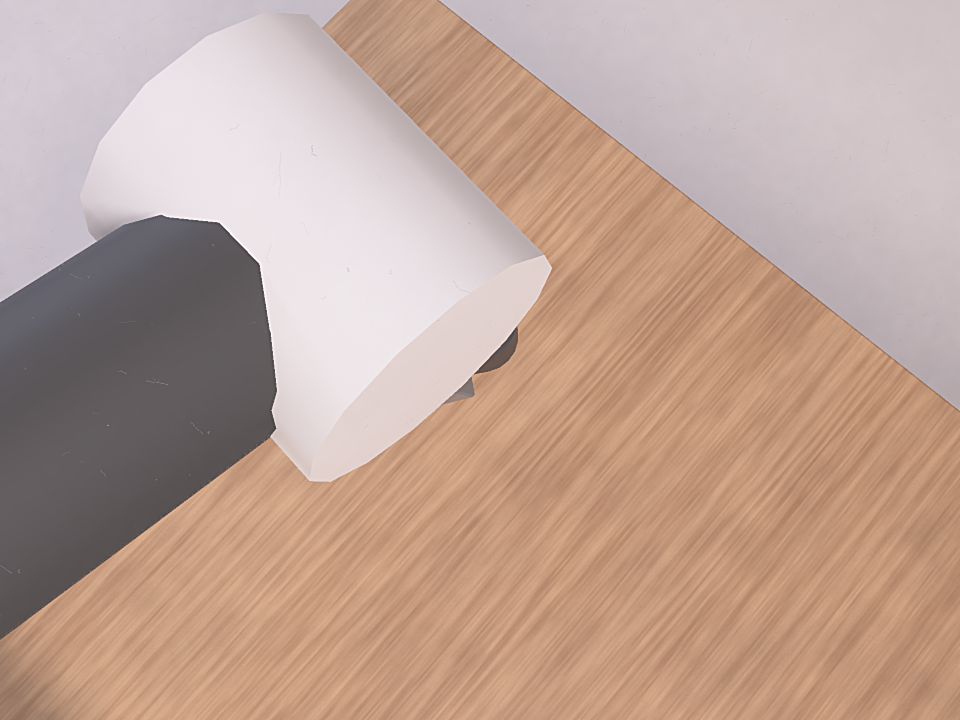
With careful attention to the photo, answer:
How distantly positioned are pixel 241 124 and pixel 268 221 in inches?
1.24

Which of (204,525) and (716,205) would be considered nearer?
(204,525)

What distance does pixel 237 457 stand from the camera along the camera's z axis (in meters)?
0.38

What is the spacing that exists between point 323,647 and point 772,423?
1.169 ft

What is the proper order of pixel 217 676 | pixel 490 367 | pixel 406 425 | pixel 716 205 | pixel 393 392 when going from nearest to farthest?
1. pixel 393 392
2. pixel 406 425
3. pixel 490 367
4. pixel 217 676
5. pixel 716 205

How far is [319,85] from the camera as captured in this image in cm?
37.8

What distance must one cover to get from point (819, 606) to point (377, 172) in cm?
60.9

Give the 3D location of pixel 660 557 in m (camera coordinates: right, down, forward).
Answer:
(0.127, 0.139, 0.874)

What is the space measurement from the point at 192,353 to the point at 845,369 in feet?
2.17

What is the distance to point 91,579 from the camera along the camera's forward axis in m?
0.87

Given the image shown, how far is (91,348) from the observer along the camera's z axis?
0.34 metres

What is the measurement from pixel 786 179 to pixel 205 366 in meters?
1.37

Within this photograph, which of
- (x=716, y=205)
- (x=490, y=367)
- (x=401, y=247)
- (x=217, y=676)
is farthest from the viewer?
(x=716, y=205)

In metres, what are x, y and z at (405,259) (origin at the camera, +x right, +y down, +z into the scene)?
(-0.021, -0.029, 0.355)

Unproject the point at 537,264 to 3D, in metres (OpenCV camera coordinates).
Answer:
(0.018, -0.030, 0.389)

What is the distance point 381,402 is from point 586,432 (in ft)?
1.74

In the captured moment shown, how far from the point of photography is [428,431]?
0.90 meters

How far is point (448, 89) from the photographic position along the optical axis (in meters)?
0.97

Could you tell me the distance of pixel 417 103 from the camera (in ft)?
3.16

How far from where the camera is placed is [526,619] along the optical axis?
2.828ft

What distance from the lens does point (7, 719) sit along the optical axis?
0.84m

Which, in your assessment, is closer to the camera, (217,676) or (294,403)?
(294,403)

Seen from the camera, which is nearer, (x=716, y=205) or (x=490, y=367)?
(x=490, y=367)
